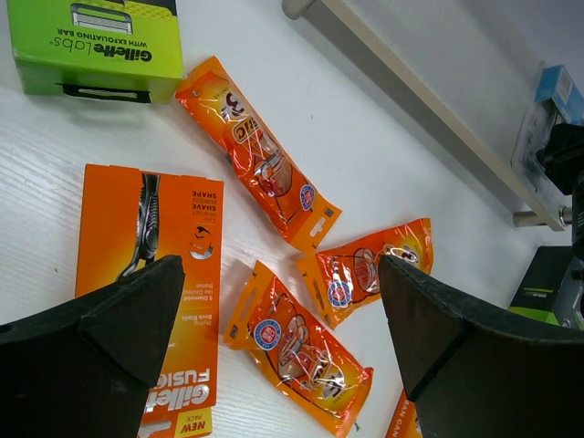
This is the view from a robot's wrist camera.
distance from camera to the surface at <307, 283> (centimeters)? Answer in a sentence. The distance between the lens and the surface at <307, 283> is 33.0 centimeters.
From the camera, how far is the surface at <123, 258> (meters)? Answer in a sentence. Along the camera's viewing axis, the surface at <123, 258> is 0.246 meters out.
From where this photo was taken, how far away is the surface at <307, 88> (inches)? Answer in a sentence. From the viewpoint of this photo, the surface at <307, 88> is 14.4 inches away.
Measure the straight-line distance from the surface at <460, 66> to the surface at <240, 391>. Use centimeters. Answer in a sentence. The 3D distance between the surface at <460, 66> and the surface at <240, 391> comes to 40.8 centimeters.
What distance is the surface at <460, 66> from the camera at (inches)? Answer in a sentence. The surface at <460, 66> lies at roughly 15.7 inches from the camera.
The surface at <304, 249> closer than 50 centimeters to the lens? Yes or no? yes
